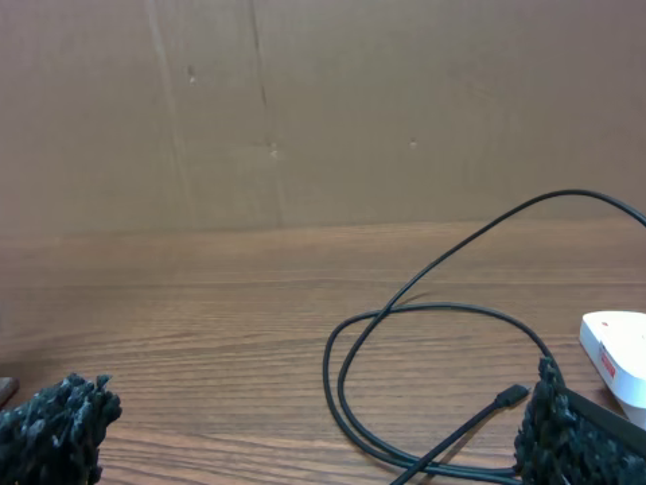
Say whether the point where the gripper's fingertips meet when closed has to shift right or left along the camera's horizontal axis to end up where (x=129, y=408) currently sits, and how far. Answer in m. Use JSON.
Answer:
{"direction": "left", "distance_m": 0.156}

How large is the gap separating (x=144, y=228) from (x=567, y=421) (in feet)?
2.321

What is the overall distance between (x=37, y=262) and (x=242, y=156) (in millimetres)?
346

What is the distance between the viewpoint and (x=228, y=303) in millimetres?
481

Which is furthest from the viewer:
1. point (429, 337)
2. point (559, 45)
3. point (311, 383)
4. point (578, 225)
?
point (578, 225)

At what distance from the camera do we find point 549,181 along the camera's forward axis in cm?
57.9

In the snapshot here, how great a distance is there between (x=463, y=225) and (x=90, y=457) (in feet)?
1.860

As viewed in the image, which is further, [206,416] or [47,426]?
[206,416]

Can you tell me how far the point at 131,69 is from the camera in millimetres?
598

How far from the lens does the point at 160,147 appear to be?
2.099 feet

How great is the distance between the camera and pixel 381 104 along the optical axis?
570mm

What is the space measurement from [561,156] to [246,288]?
17.07 inches

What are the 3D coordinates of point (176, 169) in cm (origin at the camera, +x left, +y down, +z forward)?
(21.9, -11.0, 65.1)

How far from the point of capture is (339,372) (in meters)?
0.366

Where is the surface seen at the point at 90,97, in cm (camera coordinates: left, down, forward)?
(33.6, -20.9, 62.3)

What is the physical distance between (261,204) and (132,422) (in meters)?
0.375

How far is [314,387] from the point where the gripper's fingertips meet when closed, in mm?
273

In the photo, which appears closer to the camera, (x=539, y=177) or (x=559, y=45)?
(x=559, y=45)

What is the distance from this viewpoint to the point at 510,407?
0.315 m

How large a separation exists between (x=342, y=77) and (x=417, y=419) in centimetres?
42.4

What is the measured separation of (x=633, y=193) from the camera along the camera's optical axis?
57.0cm

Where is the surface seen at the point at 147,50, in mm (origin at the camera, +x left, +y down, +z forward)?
(238, -260, 584)

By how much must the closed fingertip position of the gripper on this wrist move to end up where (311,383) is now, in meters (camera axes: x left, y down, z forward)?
(0.008, 0.081, 0.263)

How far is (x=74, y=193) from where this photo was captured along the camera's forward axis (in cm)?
69.3

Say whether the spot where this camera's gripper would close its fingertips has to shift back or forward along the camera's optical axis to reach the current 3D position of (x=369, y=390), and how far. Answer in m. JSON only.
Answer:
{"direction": "forward", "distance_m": 0.251}

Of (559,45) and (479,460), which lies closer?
(479,460)

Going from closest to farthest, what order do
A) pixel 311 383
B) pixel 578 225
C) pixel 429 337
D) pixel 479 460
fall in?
pixel 479 460 < pixel 311 383 < pixel 429 337 < pixel 578 225
